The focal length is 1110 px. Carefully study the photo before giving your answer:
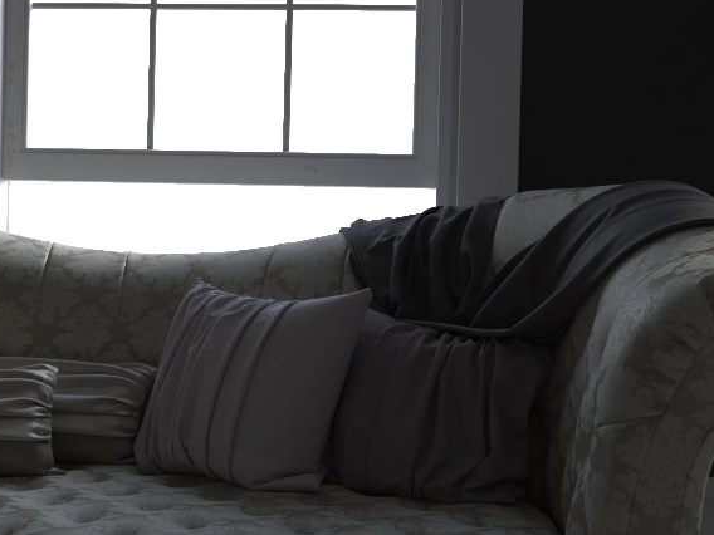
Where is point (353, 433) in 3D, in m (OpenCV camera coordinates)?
(-0.01, 0.36, 2.38)

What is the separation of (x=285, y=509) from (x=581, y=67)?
72.6 inches

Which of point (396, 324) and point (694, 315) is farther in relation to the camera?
point (396, 324)

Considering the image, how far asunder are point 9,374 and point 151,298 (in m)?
0.46

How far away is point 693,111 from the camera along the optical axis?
134 inches

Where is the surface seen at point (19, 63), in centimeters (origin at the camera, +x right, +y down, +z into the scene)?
(-106, -64, 349)

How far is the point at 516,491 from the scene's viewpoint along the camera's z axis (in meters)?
2.31

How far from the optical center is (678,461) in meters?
1.74

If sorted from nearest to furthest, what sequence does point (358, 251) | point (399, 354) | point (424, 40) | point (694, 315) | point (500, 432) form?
point (694, 315)
point (500, 432)
point (399, 354)
point (358, 251)
point (424, 40)

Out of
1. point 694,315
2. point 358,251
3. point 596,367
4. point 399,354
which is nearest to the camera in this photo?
point 694,315

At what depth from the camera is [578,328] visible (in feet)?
7.44

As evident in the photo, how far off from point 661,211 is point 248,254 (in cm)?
116

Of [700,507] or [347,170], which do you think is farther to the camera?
[347,170]

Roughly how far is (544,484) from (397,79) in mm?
1484

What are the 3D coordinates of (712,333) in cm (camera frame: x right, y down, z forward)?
(55, 10, 173)

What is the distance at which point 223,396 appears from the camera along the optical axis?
2403 mm

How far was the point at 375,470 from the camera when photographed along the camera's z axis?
7.64 ft

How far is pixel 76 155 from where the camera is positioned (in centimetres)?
348

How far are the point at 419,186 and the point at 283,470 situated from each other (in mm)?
1301

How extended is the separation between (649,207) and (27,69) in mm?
2112

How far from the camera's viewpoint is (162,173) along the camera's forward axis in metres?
3.46

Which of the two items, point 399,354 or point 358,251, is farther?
point 358,251

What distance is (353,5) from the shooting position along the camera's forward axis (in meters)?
3.44
